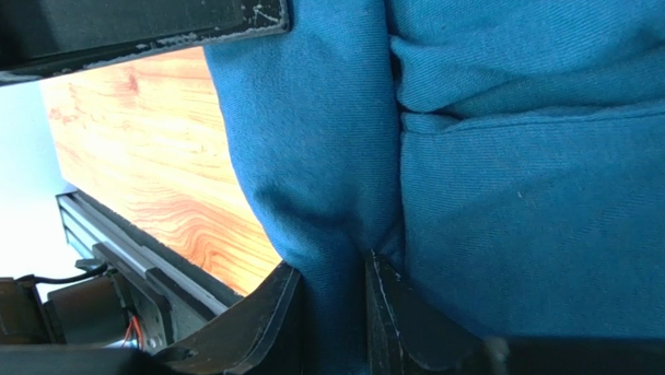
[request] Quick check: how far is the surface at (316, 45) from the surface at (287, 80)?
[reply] The vector from the surface at (316, 45) to the surface at (287, 80) has a length of 12 mm.
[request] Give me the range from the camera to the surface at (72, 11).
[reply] By my estimate, the surface at (72, 11) is 124 mm from the camera.
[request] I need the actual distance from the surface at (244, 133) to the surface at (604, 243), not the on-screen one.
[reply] A string stretched from the surface at (244, 133) to the surface at (604, 243) would measure 96 mm.
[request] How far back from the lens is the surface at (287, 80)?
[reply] The distance between the lens and the surface at (287, 80) is 132 mm.
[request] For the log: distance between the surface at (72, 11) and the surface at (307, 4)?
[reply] A string stretched from the surface at (72, 11) to the surface at (307, 4) would measure 61 mm.
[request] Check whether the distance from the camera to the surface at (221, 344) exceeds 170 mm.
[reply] no
